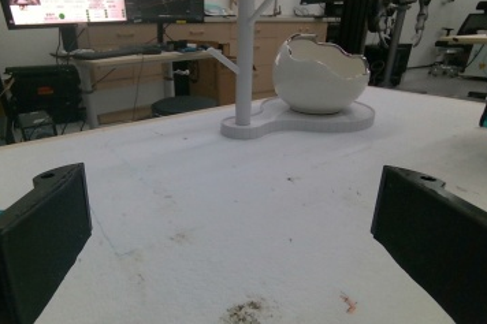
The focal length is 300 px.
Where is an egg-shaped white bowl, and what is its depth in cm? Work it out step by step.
Location: (320, 74)
Opposite edges: (275, 62), (359, 93)
Size in pixels = √((359 - 275)² + (93 - 62)²) = 90 px
Real size ≈ 12.1 cm
Distance = focal length × real size / size in pixels = 300 × 12.1 / 90 = 40.3 cm
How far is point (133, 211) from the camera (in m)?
0.24
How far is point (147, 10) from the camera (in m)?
1.79
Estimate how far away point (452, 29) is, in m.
4.31
